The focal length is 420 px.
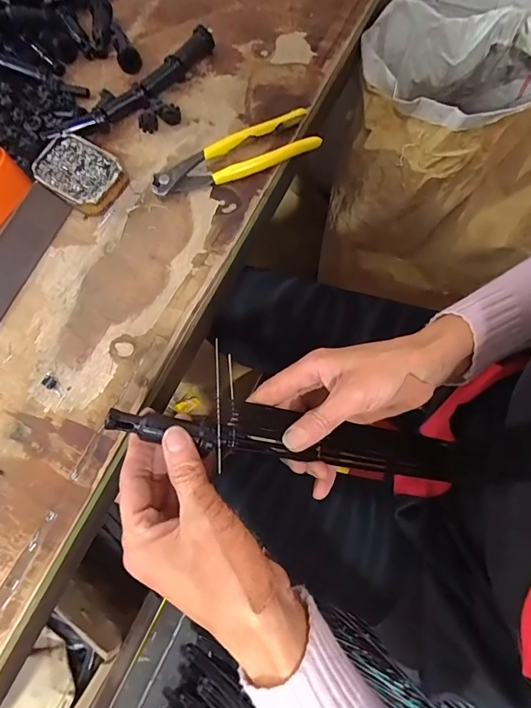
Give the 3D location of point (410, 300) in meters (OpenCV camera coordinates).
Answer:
(0.237, -0.087, 0.681)

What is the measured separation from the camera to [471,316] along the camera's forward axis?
0.990 ft

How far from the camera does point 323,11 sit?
1.435 ft

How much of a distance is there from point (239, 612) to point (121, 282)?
295mm

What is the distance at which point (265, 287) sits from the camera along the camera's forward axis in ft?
1.494

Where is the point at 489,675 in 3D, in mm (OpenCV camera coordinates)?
(190, 273, 354)

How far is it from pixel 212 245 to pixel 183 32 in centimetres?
26.3

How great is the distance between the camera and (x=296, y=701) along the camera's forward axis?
0.207 m

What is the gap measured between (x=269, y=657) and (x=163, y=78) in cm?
50.3

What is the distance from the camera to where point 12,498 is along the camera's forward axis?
1.119 feet

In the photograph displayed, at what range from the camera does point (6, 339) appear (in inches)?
15.04

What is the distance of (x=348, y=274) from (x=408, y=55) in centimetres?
31.6

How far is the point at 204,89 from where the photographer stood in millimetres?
437

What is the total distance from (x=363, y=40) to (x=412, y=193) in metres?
0.173

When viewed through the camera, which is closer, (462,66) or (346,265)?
(462,66)

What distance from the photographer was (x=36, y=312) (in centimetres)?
38.7

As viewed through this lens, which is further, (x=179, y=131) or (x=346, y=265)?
(x=346, y=265)

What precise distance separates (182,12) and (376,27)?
0.713 feet

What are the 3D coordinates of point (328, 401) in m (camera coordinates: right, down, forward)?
(0.044, 0.033, 0.290)

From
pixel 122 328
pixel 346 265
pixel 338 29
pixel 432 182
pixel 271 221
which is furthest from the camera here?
pixel 271 221

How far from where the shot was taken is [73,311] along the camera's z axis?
15.25 inches

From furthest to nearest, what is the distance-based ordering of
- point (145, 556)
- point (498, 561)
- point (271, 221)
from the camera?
point (271, 221)
point (498, 561)
point (145, 556)

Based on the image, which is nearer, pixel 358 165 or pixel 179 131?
pixel 179 131
